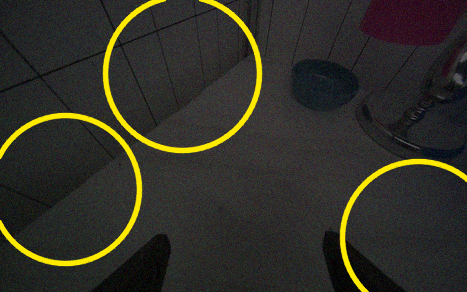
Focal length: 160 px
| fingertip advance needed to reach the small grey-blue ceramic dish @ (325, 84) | 11.9 inches |
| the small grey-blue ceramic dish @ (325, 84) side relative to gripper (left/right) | Right |
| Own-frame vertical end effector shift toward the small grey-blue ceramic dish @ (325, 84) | Up |
